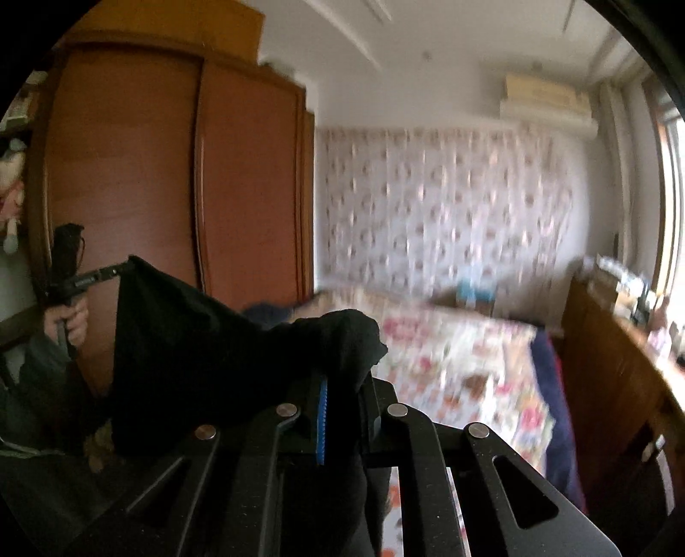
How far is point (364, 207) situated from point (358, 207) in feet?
0.182

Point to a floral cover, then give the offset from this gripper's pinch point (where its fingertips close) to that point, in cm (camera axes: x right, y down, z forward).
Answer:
(462, 364), offset (53.3, 28.1, 93.4)

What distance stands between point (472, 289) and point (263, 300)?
1.635 m

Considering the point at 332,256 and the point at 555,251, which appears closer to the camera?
the point at 555,251

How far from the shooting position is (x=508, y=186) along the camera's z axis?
1661 millimetres

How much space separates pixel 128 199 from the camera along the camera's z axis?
2.263ft

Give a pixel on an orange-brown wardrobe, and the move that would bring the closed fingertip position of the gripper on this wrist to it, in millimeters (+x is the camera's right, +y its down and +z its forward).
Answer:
(171, 181), offset (-681, -484, 710)

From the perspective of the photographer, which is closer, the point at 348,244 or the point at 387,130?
the point at 387,130

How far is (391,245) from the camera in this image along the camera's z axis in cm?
224.1

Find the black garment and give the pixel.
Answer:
(184, 338)

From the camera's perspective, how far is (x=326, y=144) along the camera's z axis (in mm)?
2231

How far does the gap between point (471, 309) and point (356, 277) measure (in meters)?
1.078

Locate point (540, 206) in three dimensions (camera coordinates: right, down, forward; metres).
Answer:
(1.557, -0.678, 1.575)

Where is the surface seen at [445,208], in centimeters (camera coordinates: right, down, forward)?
(83.6, -68.0, 195.8)

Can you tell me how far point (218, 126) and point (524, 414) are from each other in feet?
5.691

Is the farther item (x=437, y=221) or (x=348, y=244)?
(x=348, y=244)

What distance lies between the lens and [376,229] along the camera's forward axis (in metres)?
2.260

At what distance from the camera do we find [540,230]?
1623mm

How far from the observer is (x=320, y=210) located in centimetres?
244.7

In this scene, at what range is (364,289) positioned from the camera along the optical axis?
8.077 feet
